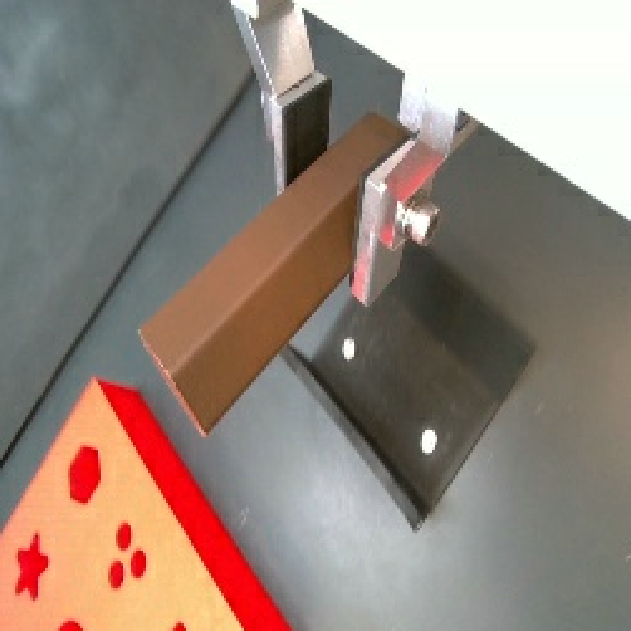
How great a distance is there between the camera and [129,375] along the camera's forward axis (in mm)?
377

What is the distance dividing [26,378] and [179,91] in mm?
269

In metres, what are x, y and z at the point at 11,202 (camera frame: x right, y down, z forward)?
(-0.283, -0.079, 0.359)

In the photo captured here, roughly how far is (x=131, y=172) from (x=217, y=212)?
0.297 ft

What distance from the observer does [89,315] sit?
1.314 feet

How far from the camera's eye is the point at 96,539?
29.2 cm

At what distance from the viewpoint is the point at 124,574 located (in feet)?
0.913

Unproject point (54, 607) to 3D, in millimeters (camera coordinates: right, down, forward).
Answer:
(-198, 166, 291)

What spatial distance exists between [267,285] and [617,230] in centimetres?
26.4

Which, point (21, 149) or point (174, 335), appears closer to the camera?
point (174, 335)

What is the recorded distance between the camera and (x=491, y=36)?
0.065 meters

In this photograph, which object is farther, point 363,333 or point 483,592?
point 363,333

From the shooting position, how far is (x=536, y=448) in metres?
0.254

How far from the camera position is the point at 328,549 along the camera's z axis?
284 mm

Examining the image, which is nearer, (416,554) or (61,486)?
(416,554)

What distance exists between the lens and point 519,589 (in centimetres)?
24.1

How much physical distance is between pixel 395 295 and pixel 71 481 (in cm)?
28.4

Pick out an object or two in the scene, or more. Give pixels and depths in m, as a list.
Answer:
- dark fixture (428, 421): 0.273 m
- red board (91, 536): 0.294 m
